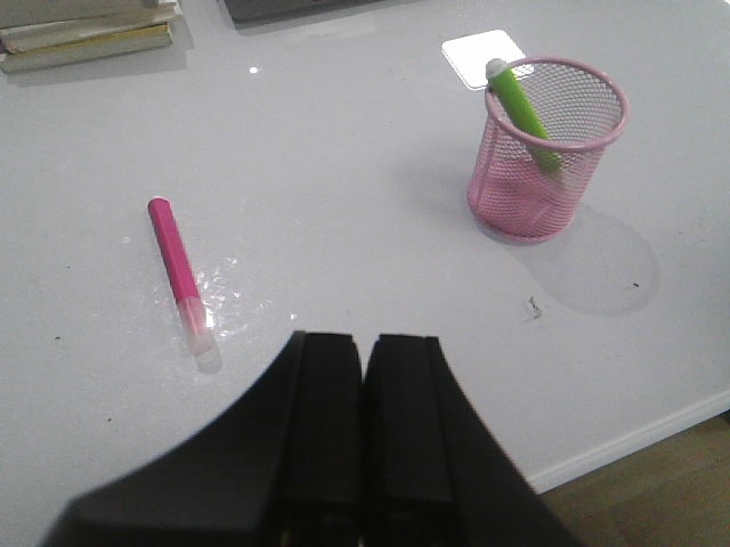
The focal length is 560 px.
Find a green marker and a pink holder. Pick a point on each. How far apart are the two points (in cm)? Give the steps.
Green marker: at (510, 94), depth ~ 35.3 cm
Pink holder: at (528, 202), depth ~ 37.7 cm
Offset across the image ~ 6.9 cm
Depth offset = 37.7 - 35.3 = 2.4 cm
Distance = sqrt(offset across the image**2 + depth offset**2) = sqrt(6.9**2 + 2.4**2) = 7.3 cm
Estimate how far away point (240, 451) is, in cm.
7.5
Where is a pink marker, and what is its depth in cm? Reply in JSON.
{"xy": [199, 336], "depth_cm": 35.9}
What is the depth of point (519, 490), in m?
0.074
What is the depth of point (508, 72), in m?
0.347
